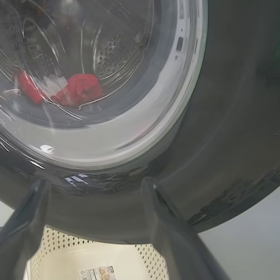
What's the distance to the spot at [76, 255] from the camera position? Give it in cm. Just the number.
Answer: 50.6
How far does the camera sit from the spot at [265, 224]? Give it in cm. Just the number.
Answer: 81.7
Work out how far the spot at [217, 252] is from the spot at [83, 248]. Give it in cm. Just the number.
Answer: 37.2
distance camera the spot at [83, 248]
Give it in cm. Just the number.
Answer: 52.4
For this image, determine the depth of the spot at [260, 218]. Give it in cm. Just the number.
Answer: 83.4
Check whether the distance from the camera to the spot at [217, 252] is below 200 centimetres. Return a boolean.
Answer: true
